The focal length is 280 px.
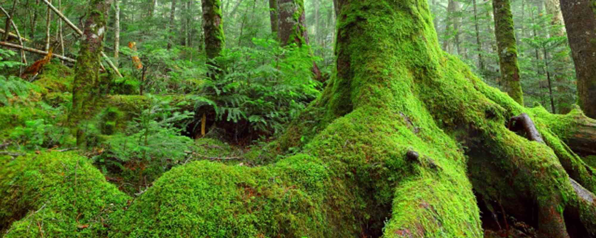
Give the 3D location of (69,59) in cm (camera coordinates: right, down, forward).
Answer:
(-653, -172, 807)

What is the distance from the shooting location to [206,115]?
18.6 ft

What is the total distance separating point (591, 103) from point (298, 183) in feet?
23.4

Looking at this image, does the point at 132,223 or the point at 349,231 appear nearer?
the point at 132,223

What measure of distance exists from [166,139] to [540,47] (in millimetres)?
13928

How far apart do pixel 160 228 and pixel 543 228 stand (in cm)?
394

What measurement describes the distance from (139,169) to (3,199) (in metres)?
1.25

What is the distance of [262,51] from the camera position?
5.43 metres

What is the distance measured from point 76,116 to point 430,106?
15.7 feet

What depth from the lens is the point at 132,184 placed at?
314 centimetres

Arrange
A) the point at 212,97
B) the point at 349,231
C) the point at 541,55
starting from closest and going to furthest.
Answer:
1. the point at 349,231
2. the point at 212,97
3. the point at 541,55

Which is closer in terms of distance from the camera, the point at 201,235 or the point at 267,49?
the point at 201,235

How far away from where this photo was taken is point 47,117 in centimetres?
462

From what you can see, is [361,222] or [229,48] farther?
[229,48]

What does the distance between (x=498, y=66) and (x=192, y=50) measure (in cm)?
1614

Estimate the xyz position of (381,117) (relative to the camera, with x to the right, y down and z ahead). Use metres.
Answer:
(0.91, -0.02, 3.05)

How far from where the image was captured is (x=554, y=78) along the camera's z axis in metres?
12.4

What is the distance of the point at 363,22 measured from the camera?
4.02 metres

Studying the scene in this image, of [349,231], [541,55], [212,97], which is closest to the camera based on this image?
[349,231]

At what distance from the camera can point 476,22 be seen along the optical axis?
16844 millimetres

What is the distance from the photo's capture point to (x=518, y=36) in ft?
117

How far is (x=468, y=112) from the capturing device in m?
3.69

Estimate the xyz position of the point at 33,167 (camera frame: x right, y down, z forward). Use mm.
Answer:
(-2149, 399, 2295)
